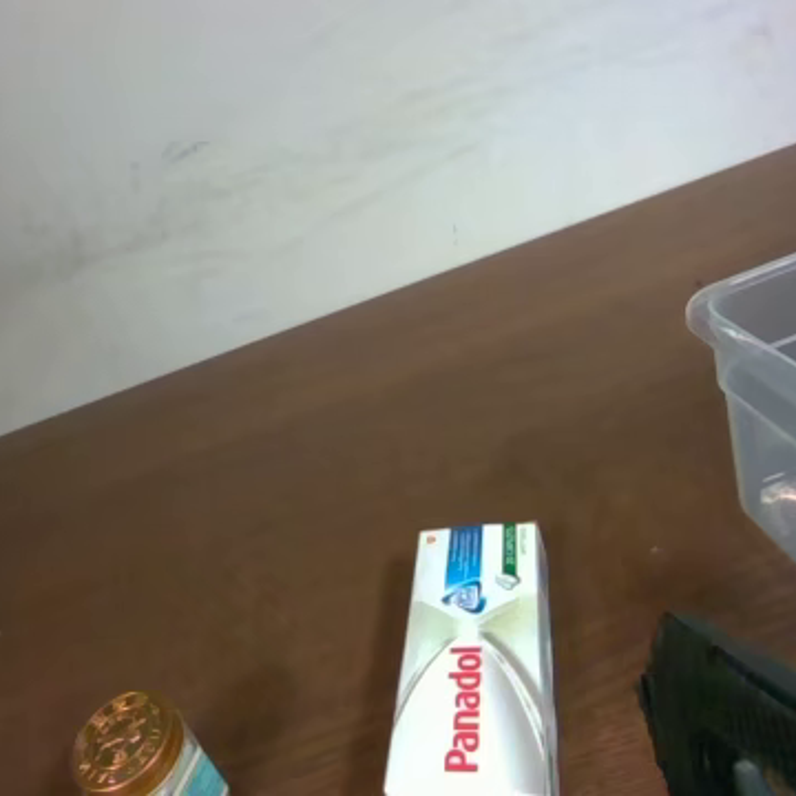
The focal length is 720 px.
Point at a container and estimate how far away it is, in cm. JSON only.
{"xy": [138, 755], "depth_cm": 22.9}
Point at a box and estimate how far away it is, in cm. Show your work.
Location: (472, 728)
Opposite edges: (403, 660), (549, 660)
Apparent span = 549 - 403 = 146 px
Physical span ~ 5.2 cm
Distance from the camera = focal length * physical span / apparent span = 720 * 5.2 / 146 = 25.6 cm
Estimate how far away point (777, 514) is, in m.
0.270
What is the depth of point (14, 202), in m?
0.566
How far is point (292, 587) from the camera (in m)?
0.359
